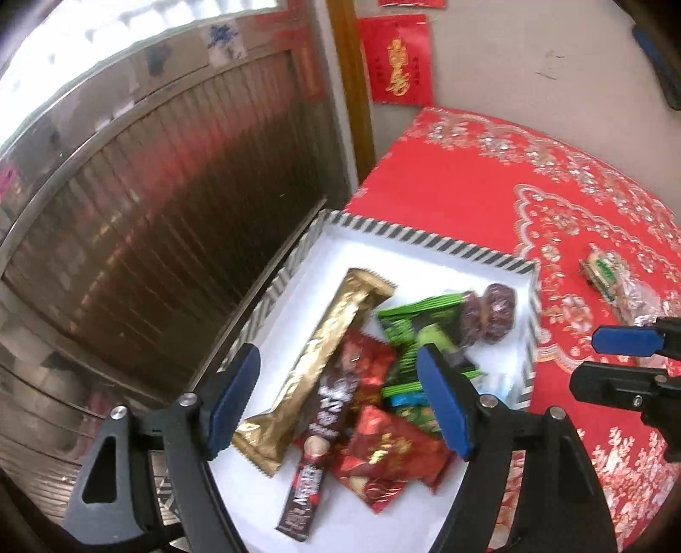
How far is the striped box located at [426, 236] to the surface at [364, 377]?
13.9 centimeters
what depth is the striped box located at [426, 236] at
23.0 centimeters
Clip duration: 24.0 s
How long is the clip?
24.0 s
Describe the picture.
A gripper with blue pads hovers over a white box with a striped rim that holds several wrapped snacks, next to a red patterned tablecloth.
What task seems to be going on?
Picking or placing wrapped snacks
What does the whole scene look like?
A white box with a striped rim holds snacks in gold, red, green and dark wrappers, with black gripper fingers with blue pads above it. The box sits beside a shiny ribbed metallic surface and a red tablecloth with a pale floral pattern. A few more wrapped items lie on the cloth, and a red packet with a gold design hangs on the wall behind.
